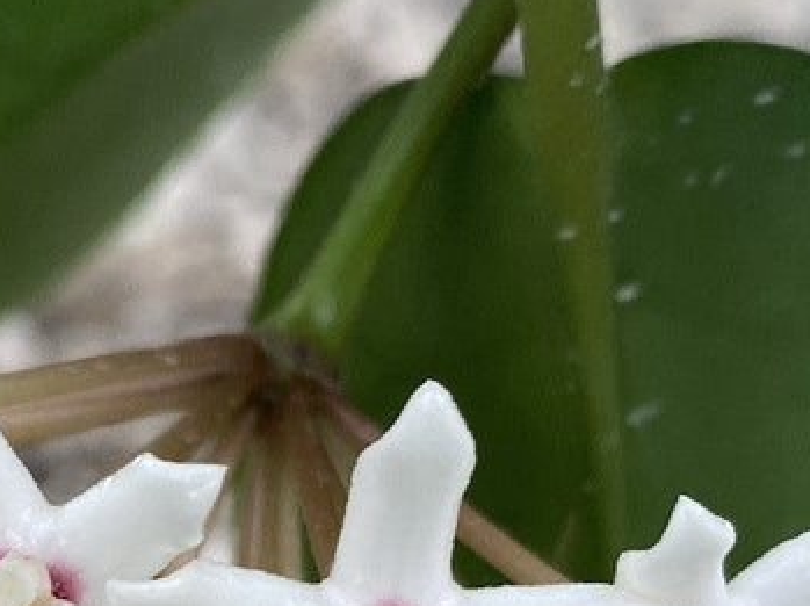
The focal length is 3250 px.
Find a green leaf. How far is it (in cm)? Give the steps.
Position in the image: (479, 319)
Endpoints: (372, 101), (581, 570)
Apparent span = √((581 − 372)² + (570 − 101)²) = 513 px
Real span ≈ 2.6 cm
Depth = focal length × real span ÷ apparent span = 3250 × 2.6 ÷ 513 = 16.5 cm
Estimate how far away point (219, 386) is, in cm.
15.4
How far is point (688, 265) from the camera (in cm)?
16.0
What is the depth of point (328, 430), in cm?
15.2
